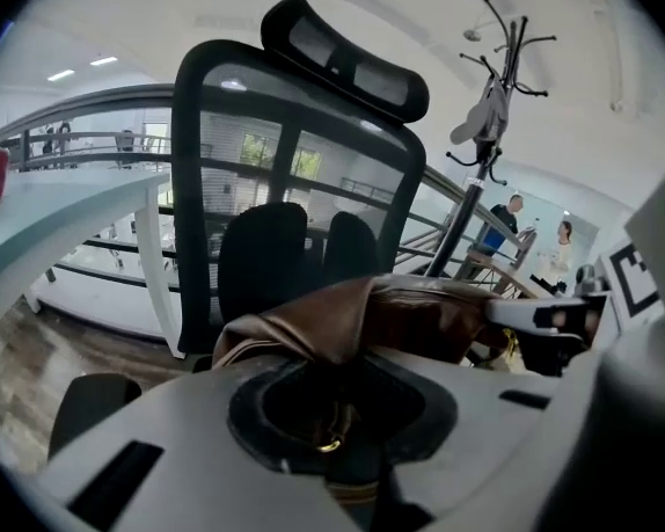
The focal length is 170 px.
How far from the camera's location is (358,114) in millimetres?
256

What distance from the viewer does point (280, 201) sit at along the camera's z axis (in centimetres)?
24.5

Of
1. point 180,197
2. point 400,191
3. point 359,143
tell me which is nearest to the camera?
point 180,197

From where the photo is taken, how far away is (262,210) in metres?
0.235

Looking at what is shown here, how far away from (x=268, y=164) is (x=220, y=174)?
0.068 metres

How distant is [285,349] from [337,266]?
25.9cm

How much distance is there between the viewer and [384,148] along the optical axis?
306 millimetres

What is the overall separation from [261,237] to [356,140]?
0.788 ft

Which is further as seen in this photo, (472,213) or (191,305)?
(472,213)

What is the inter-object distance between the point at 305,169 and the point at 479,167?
0.520m

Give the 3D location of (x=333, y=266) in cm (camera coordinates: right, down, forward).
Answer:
(0.1, 0.0, 33.1)

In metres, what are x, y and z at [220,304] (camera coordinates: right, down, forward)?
(-0.168, 0.059, 0.236)

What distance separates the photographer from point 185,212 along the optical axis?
0.578 ft

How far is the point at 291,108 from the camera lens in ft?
0.665

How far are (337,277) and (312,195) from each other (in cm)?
16.3

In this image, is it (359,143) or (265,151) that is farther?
(359,143)

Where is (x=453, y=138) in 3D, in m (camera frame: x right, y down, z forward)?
(0.328, -0.340, 0.345)

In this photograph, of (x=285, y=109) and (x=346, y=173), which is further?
(x=346, y=173)

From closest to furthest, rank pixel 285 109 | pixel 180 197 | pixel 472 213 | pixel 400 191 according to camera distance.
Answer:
pixel 180 197 < pixel 285 109 < pixel 400 191 < pixel 472 213

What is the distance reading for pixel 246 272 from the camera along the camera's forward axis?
0.808ft

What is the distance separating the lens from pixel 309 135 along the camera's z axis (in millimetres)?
232

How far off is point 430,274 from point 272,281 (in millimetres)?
506

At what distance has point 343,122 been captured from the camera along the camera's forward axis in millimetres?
249
